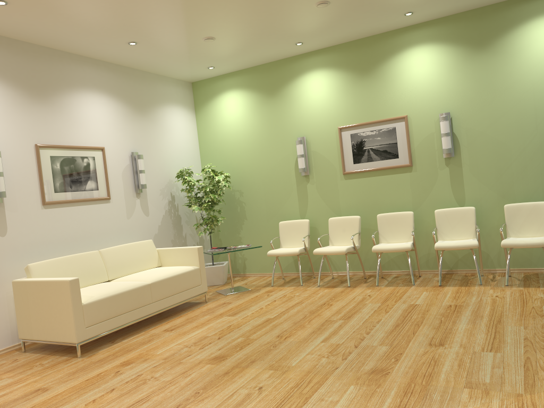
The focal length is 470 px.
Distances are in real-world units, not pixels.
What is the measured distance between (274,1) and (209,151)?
134 inches

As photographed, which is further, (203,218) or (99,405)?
(203,218)

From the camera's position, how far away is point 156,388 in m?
3.46

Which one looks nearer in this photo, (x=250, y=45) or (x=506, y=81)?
(x=506, y=81)

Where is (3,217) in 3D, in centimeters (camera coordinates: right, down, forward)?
(-282, 14, 495)

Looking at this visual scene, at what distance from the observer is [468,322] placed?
4173 millimetres

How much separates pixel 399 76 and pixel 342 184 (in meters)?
1.67

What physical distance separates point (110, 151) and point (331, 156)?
3.10 metres

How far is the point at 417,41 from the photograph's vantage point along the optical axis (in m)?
6.27

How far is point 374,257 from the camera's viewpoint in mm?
6760

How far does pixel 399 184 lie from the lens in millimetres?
6519

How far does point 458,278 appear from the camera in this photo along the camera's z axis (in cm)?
597

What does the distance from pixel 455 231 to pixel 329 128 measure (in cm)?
230

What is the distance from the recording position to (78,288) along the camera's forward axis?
4.45m

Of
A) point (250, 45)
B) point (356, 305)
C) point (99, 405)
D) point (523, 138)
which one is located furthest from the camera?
point (250, 45)

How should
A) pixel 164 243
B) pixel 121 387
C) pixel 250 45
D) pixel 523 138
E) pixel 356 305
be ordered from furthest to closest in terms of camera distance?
pixel 164 243
pixel 250 45
pixel 523 138
pixel 356 305
pixel 121 387

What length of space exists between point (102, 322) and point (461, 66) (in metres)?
5.23

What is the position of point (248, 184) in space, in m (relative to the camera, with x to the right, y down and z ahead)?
(-0.38, -0.32, 7.66)

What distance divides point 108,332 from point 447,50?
17.4 ft

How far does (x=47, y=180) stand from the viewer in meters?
5.45

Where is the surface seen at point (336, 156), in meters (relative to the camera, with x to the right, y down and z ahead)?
(0.94, -0.70, 6.92)

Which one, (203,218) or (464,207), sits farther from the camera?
(203,218)

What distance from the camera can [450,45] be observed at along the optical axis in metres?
6.08
